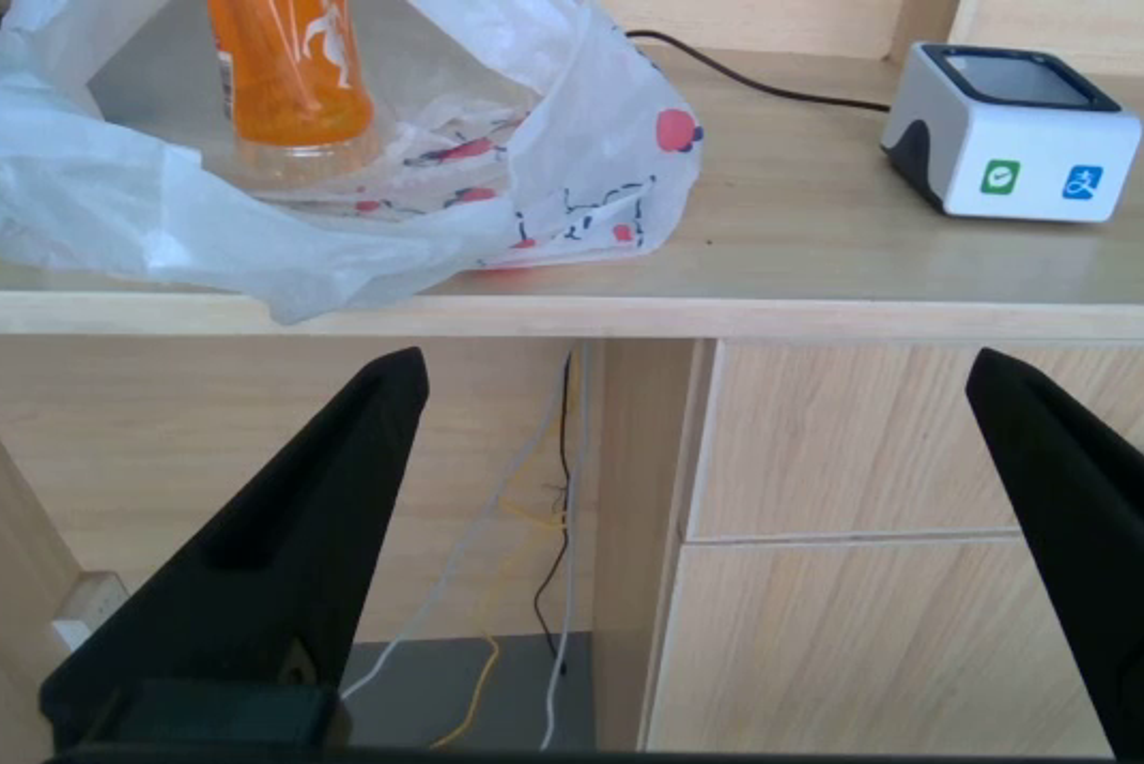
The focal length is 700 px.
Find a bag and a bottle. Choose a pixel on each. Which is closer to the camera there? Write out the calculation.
Bag: at (535, 170), depth ≈ 27.4 cm
Bottle: at (298, 99), depth ≈ 32.8 cm
Depths: 27.4 < 32.8
Answer: bag
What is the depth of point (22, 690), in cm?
89.2
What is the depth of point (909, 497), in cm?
38.7
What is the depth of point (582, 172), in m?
0.29
